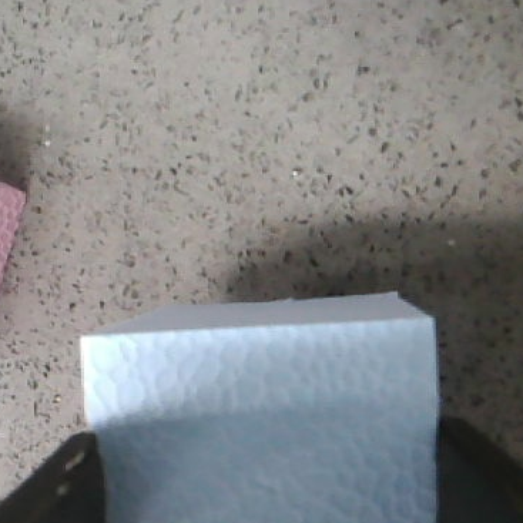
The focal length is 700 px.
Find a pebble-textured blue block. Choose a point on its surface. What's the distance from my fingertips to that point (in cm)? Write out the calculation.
Where the fingertips would meet: at (280, 481), depth ≈ 11.7 cm
Pebble-textured blue block: at (268, 429), depth ≈ 10.6 cm
Forward = object depth − fingertip depth = 10.6 − 11.7 = -1.1 cm
Right of the fingertips ≈ -0.2 cm
Down from the fingertips ≈ -1.1 cm
Straight-line distance = √(forward² + right² + down²) = √((-1.1)² + (-0.2)² + (-1.1)²) = 1.6 cm
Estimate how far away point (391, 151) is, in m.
0.184
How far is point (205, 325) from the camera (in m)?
0.114
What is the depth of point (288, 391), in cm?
10.6
